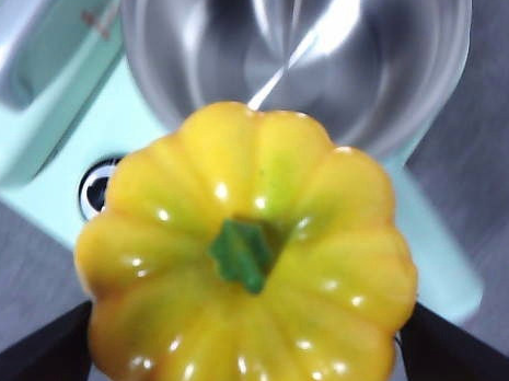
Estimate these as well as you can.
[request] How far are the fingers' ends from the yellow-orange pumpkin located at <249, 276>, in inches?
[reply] Approx. 1.5 in.
